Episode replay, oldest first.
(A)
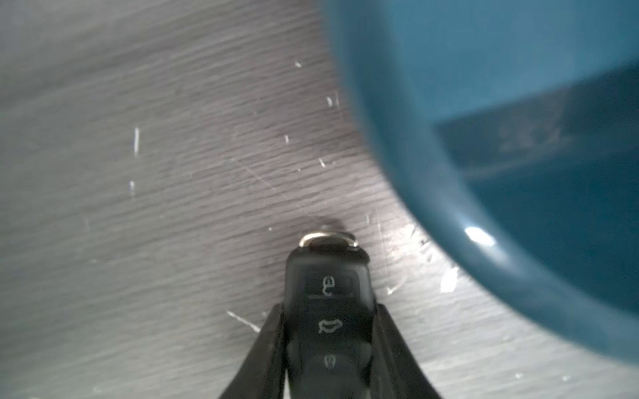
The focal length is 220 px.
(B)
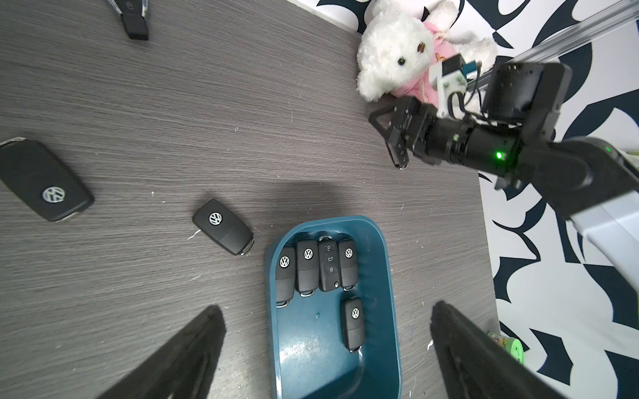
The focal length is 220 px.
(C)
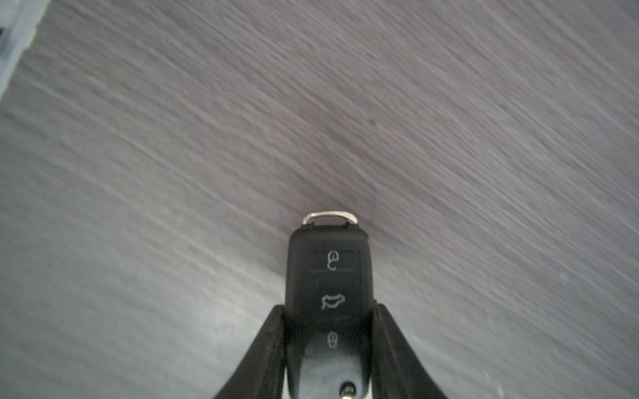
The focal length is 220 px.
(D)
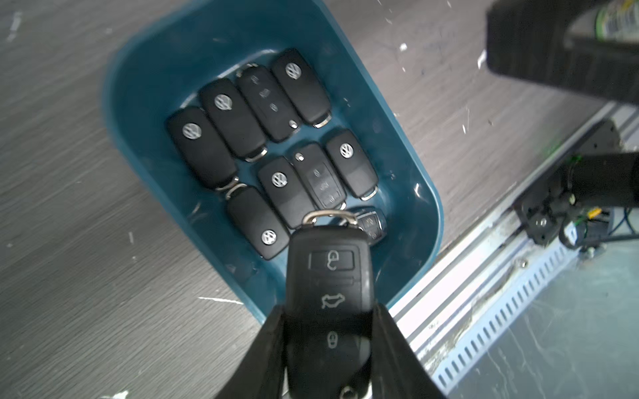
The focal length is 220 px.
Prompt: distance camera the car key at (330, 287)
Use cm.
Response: 8.1 cm

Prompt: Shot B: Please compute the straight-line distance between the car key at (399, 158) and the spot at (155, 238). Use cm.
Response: 32.8 cm

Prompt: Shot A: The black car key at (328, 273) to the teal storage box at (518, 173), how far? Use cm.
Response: 7.6 cm

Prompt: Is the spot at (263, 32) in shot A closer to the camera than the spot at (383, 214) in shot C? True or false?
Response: true

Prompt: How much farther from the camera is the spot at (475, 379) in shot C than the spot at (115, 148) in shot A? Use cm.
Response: 4.1 cm

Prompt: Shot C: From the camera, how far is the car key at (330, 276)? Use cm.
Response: 8.2 cm

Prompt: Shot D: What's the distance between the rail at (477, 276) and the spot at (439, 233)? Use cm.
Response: 15.4 cm

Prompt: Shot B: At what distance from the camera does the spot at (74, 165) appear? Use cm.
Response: 20.5 cm

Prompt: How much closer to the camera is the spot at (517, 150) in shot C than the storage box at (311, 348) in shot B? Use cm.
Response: 18.1 cm

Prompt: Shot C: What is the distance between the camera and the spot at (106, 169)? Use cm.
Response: 10.0 cm

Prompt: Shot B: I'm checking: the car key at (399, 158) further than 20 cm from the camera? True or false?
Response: true

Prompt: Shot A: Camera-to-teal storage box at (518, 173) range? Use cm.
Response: 8.0 cm

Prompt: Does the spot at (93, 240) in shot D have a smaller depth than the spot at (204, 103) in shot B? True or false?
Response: true

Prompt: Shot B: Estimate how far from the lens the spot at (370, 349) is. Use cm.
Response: 32.0 cm

